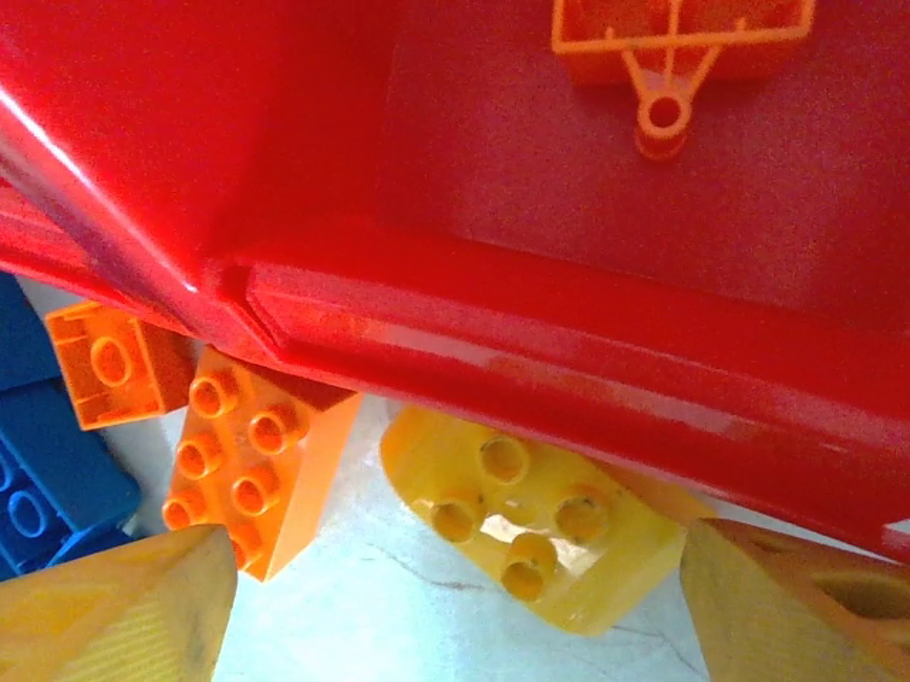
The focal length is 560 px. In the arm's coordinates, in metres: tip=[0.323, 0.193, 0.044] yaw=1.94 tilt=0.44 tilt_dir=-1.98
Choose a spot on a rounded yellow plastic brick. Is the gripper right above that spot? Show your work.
Rounded yellow plastic brick: pixel (533, 533)
Going straight down, the gripper lands at: (475, 524)
Offset right in the picture: about 0.011 m
Offset up in the picture: about 0.000 m
Picture right, in the arm's axes = (cos(yaw), sin(yaw)) = (cos(1.94), sin(1.94)) = (-0.361, 0.933)
Picture up, in the arm's axes = (-sin(yaw), cos(yaw)) = (-0.933, -0.361)
Move = offset right * picture right + offset up * picture up = 0.011 * (-0.361, 0.933) + 0.000 * (-0.933, -0.361) = (-0.004, 0.010) m
New position = tip + move = (0.323, 0.193) + (-0.004, 0.010) = (0.319, 0.203) m
Length of the move = sqrt((-0.004)^2 + 0.010^2) = 0.011 m
Lined up (within 0.02 m)? 0.011 < 0.02, so yes
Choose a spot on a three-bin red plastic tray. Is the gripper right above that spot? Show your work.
Three-bin red plastic tray: pixel (469, 327)
Going straight down, the gripper lands at: (475, 524)
Offset right in the picture: about 0.007 m
Offset up in the picture: about 0.040 m
Picture right, in the arm's axes = (cos(yaw), sin(yaw)) = (cos(1.94), sin(1.94)) = (-0.361, 0.933)
Picture up, in the arm's axes = (-sin(yaw), cos(yaw)) = (-0.933, -0.361)
Move = offset right * picture right + offset up * picture up = 0.007 * (-0.361, 0.933) + 0.040 * (-0.933, -0.361) = (-0.040, -0.008) m
New position = tip + move = (0.323, 0.193) + (-0.040, -0.008) = (0.283, 0.185) m
Length of the move = sqrt((-0.040)^2 + (-0.008)^2) = 0.041 m
Lined up (within 0.02 m)? 0.041 >= 0.02, so no
